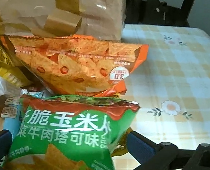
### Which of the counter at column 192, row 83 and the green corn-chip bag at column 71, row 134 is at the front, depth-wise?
The green corn-chip bag

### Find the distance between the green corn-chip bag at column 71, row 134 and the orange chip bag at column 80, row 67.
Roughly 7.4 cm

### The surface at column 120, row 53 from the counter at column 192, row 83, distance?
Roughly 19.5 cm

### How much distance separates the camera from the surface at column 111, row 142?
Roughly 10.8 cm

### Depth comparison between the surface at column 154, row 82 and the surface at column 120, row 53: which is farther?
The surface at column 154, row 82

